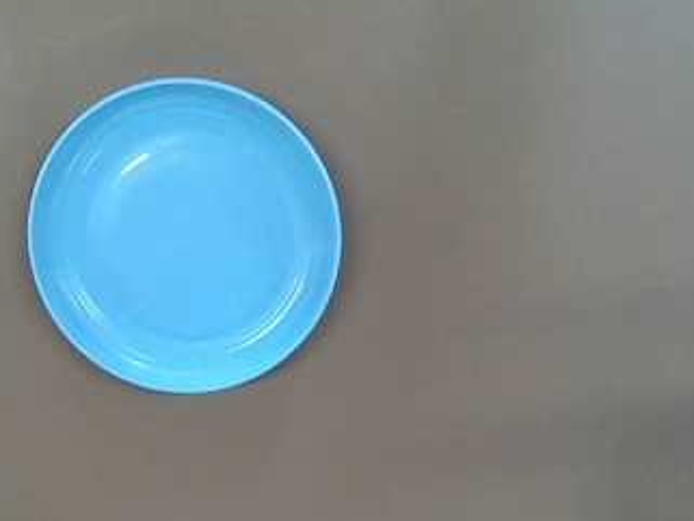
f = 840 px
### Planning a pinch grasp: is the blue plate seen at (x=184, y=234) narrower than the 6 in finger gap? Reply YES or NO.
NO

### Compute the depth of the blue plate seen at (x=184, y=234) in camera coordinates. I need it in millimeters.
550 mm

